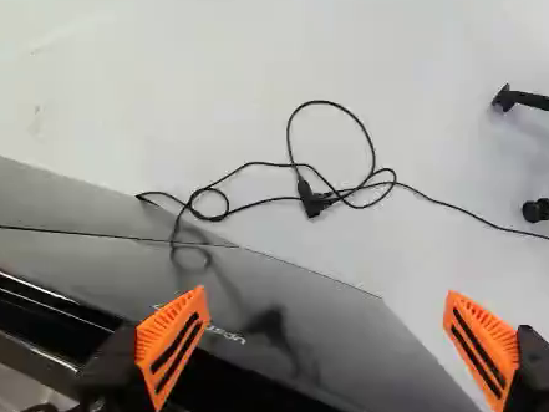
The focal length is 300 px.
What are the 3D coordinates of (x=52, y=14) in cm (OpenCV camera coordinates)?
(-81.8, -71.3, 130.5)

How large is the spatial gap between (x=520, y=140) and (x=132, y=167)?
1293mm

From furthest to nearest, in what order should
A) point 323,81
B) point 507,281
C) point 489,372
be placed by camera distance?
point 323,81
point 507,281
point 489,372

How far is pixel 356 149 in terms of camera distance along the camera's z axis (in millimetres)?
965

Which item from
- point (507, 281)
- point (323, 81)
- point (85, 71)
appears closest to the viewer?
point (507, 281)

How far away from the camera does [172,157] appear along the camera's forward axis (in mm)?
1102

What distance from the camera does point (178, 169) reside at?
1.090 meters

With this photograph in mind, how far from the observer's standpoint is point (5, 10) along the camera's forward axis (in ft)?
4.473

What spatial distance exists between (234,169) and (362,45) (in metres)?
0.603

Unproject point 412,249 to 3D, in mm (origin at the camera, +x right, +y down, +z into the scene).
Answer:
(433, 136, 871)

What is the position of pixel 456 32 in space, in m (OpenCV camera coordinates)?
(0.604, -0.579, 0.952)

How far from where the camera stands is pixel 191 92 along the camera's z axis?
3.690 ft

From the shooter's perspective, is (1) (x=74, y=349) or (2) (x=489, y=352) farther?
(1) (x=74, y=349)

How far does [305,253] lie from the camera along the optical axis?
94.3 cm

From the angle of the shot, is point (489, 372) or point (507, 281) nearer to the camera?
point (489, 372)

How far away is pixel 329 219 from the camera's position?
94.6 centimetres

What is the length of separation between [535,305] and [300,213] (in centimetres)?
78.4

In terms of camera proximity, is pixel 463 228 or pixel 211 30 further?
pixel 211 30

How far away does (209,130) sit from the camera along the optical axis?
3.569ft

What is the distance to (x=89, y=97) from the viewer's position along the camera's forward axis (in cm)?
120.9

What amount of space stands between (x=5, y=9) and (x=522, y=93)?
1.894 meters

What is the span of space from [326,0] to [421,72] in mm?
415

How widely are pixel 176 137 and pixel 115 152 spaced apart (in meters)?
0.223
